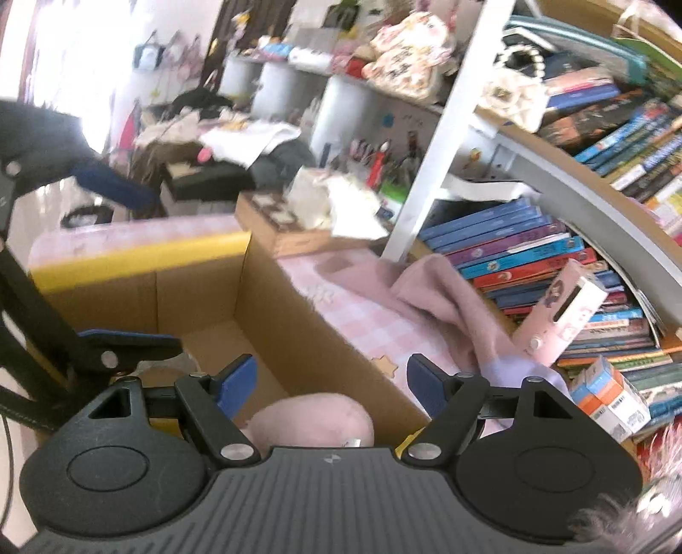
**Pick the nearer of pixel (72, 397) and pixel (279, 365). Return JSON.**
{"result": "pixel (72, 397)"}

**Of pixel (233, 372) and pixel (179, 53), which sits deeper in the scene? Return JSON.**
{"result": "pixel (179, 53)"}

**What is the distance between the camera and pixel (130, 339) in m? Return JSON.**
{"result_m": 0.109}

